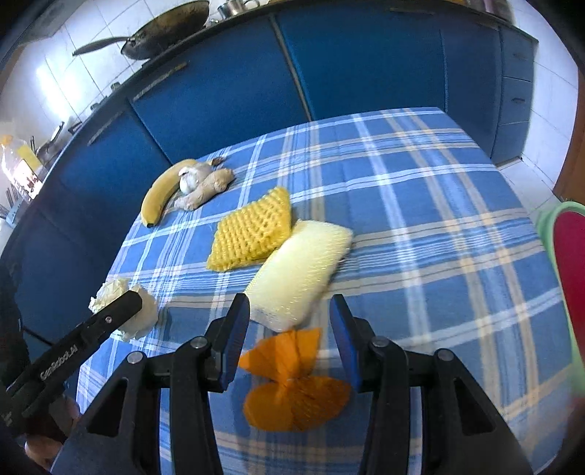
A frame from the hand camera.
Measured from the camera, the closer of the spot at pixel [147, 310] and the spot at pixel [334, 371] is the spot at pixel [334, 371].
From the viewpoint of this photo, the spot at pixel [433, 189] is 17.3 cm away.
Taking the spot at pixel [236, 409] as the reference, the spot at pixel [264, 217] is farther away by 6.2 cm.
